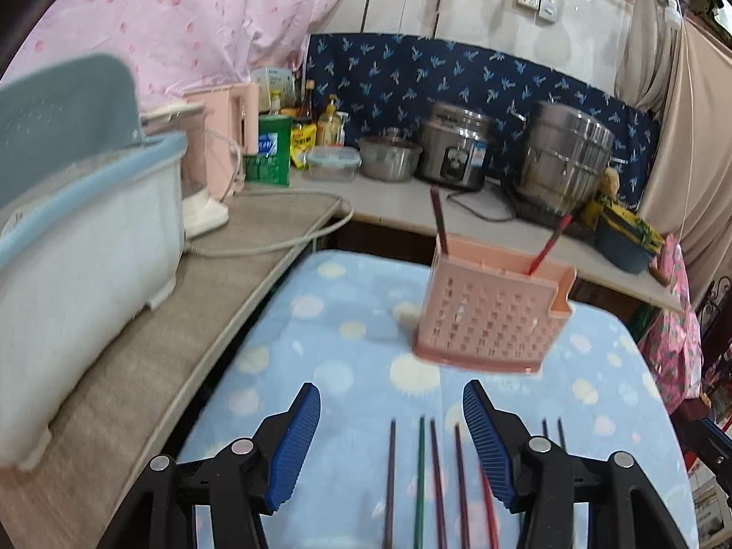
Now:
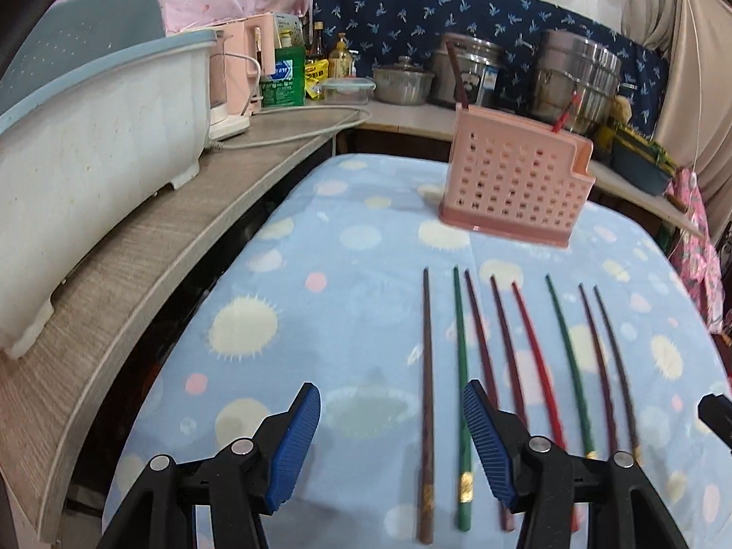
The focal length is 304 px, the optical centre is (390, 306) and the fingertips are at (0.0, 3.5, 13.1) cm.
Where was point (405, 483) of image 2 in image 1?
out of view
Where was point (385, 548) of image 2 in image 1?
out of view
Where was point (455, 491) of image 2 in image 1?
out of view
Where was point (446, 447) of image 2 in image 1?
out of view
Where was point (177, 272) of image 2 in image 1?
[165, 431]
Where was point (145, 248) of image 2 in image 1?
[130, 392]
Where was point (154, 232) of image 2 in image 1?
[136, 371]
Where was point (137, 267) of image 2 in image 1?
[126, 415]
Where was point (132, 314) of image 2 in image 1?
[131, 474]
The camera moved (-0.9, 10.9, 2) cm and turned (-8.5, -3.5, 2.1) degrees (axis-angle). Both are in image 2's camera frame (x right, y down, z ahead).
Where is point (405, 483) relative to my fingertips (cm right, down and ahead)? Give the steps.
Match in image 1: out of view, so can't triangulate
Depth: about 16.5 cm
Right of the camera: about 1.0 cm
Down from the camera: about 11.0 cm
Offset = (right, down, depth) - fingertips = (1.0, 11.0, 16.5) - (0.0, 3.5, 13.1) = (1.0, 7.5, 3.4) cm
Between the fingers? no
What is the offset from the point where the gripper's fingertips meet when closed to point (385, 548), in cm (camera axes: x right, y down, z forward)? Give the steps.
Match in image 1: out of view, so can't triangulate
Depth: about 13.6 cm
Right of the camera: about -0.3 cm
Down from the camera: about 14.2 cm
Offset = (right, down, depth) - fingertips = (-0.3, 14.2, 13.6) - (0.0, 3.5, 13.1) = (-0.3, 10.7, 0.5) cm
Between the fingers? no
